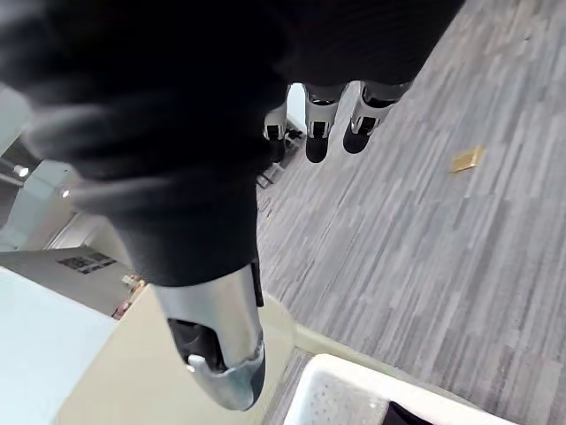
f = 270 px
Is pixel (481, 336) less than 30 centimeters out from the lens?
no
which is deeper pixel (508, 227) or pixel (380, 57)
pixel (508, 227)
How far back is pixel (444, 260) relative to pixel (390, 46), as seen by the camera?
81.8 centimeters
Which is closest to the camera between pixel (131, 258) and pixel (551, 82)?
pixel (131, 258)
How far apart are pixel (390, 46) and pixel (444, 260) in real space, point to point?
99.0 centimeters
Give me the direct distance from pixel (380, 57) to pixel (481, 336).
85.2 centimeters
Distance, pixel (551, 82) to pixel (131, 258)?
138.3 centimeters
